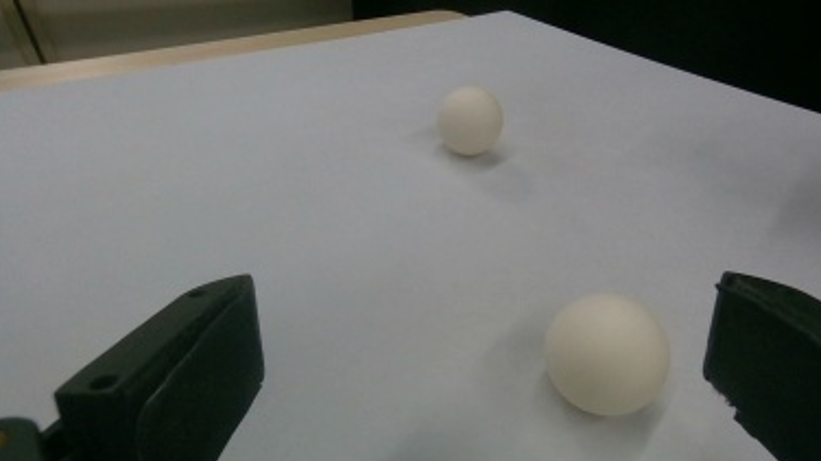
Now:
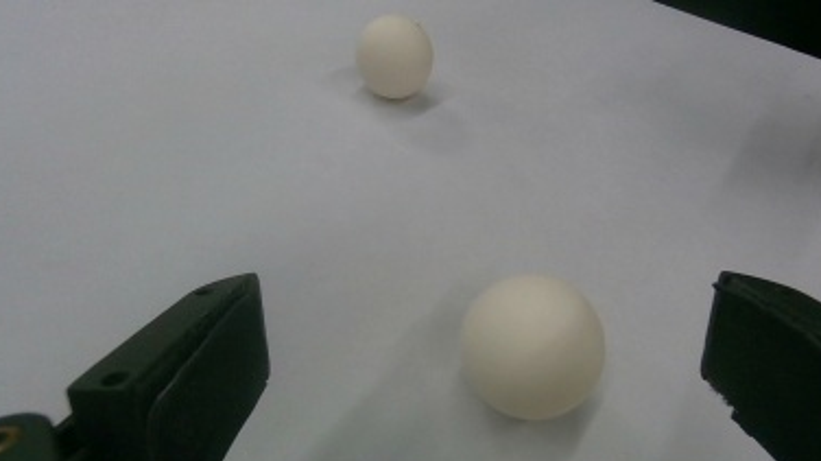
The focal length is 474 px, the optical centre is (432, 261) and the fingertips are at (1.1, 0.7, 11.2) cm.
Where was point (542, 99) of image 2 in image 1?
[598, 157]
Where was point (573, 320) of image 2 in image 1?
[643, 329]
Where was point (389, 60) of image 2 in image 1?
[465, 122]
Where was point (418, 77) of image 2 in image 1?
[489, 137]
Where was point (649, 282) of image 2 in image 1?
[704, 314]
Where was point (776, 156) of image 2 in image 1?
[818, 210]
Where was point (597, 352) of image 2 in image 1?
[663, 361]
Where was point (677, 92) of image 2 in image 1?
[722, 154]
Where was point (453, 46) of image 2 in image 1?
[515, 112]
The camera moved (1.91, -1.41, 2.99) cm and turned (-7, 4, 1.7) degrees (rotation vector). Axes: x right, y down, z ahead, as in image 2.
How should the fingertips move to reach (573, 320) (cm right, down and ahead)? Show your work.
Match in image 1: (643, 329)
Lens distortion: small
With the camera's turn undone = (643, 329) rotated by (7, -4, -1.7) degrees = (604, 264)
Shift in y = 264 - 320 = -56 px
Pixels from centre = 264 - 261 = 3 px
Depth = (focal length × move down - pixels from centre × move ahead) / shift = (474 × (-1.41) - 3 × 2.99) / (-56) = (-668.34 - 8.97) / (-56) = -677.31 / (-56) = 12.1 cm
Right of the camera = (x - centre x) × depth / focal length = (573 - 432) × 12.1 / 474 = 3.6 cm
Down from the camera = (y - centre y) × depth / focal length = (320 - 261) × 12.1 / 474 = 1.5 cm
Offset = (right, down, depth) - fingertips = (3.6, 1.5, 12.1) - (1.1, 0.7, 11.2) = (2.5, 0.8, 0.9) cm
Between the fingers? maybe
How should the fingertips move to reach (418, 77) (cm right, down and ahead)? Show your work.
Match in image 1: (489, 137)
Lens distortion: small
With the camera's turn undone = (489, 137) rotated by (7, -4, -1.7) degrees = (453, 72)
Shift in x = 453 - 418 = 35 px
Pixels from centre = 453 - 432 = 21 px
Depth = (focal length × move right - pixels from centre × move ahead) / shift = (474 × 1.91 - 21 × 2.99) / 35 = (905.34 - 62.79) / 35 = 842.55 / 35 = 24.1 cm
Right of the camera = (x - centre x) × depth / focal length = (418 - 432) × 24.1 / 474 = -0.7 cm
Down from the camera = (y - centre y) × depth / focal length = (77 - 261) × 24.1 / 474 = -9.4 cm
Offset = (right, down, depth) - fingertips = (-0.7, -9.4, 24.1) - (1.1, 0.7, 11.2) = (-1.8, -10.1, 12.9) cm
Between the fingers? no
